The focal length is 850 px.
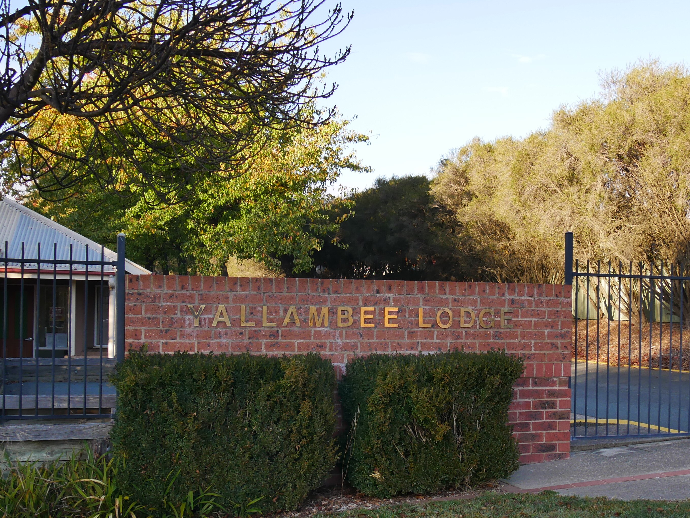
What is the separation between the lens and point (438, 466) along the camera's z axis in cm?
680

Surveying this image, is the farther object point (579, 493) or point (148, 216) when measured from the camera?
point (148, 216)

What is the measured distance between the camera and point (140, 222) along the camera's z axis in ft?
78.1

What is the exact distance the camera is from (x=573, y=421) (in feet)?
31.1

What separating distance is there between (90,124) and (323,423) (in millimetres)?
2751

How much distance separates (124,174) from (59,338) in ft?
35.7

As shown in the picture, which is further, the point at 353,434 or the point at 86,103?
the point at 353,434

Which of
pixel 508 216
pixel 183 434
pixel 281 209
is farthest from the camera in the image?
pixel 508 216

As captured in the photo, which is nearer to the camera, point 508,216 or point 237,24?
point 237,24

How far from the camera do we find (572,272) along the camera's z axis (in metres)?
8.54

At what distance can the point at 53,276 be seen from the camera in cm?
899

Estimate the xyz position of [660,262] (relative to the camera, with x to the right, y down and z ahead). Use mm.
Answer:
(8860, 92, 23297)

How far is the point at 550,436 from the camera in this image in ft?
26.7

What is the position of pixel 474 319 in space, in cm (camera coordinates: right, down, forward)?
(121, 57, 787)

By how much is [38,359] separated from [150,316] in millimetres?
1499

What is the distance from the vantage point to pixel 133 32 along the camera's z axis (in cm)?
577

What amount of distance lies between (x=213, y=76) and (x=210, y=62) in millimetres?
123

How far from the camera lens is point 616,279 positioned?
29.0 m

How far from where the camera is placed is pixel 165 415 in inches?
242

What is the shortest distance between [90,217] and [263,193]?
23.3 feet

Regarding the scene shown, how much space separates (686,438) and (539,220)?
1687 cm

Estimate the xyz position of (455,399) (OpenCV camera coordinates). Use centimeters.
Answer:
(91, 116, 686)

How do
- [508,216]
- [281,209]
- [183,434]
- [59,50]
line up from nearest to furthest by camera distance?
[59,50]
[183,434]
[281,209]
[508,216]
